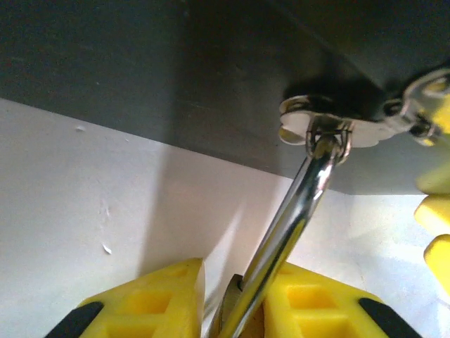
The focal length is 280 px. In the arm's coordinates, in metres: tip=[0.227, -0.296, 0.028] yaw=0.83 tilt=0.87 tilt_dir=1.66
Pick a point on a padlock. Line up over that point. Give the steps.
Padlock: at (294, 211)
Going straight down, the gripper lands at: (210, 264)
Gap right in the picture ≈ -0.013 m (measured in the arm's xy plane; from this camera angle, the point appears right of the landing spot)
Gap up in the picture ≈ 0.020 m
Picture right, in the arm's axes = (cos(yaw), sin(yaw)) = (cos(0.83), sin(0.83)) = (0.675, 0.738)
Picture up, in the arm's axes = (-sin(yaw), cos(yaw)) = (-0.738, 0.675)
Move = gap right × picture right + gap up × picture up = -0.013 × (0.675, 0.738) + 0.020 × (-0.738, 0.675) = (-0.024, 0.004) m
New position = tip + move = (0.227, -0.296) + (-0.024, 0.004) = (0.203, -0.292) m
Length of the move = √((-0.024)² + 0.004²) = 0.024 m
Lined up before the move (within 0.02 m)? 0.024 ≥ 0.02, so no
